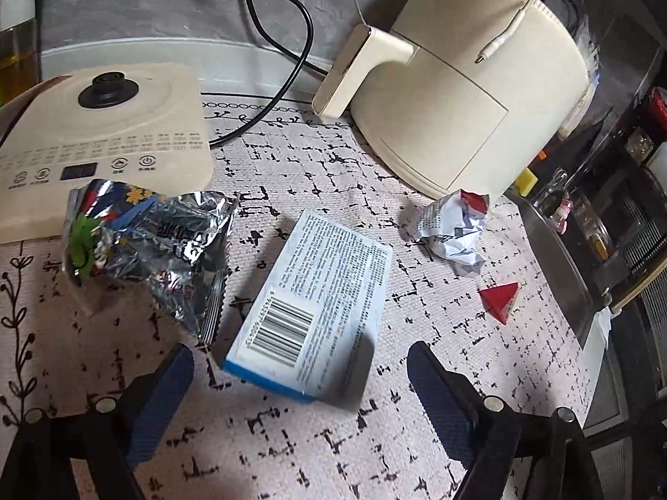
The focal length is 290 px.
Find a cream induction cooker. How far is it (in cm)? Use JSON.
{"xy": [127, 122], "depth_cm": 16.4}
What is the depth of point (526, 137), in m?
0.205
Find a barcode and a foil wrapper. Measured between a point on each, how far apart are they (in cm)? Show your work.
Barcode: at (284, 327), depth ≈ 13.0 cm
Foil wrapper: at (122, 231), depth ≈ 11.6 cm
Offset in the image plane ≈ 8.7 cm
Depth offset = 13.0 - 11.6 = 1.4 cm
Straight-line distance = sqrt(offset in the image plane^2 + depth offset^2) = sqrt(8.7^2 + 1.4^2) = 8.8 cm
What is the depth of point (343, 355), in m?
0.130
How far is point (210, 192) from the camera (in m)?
0.149
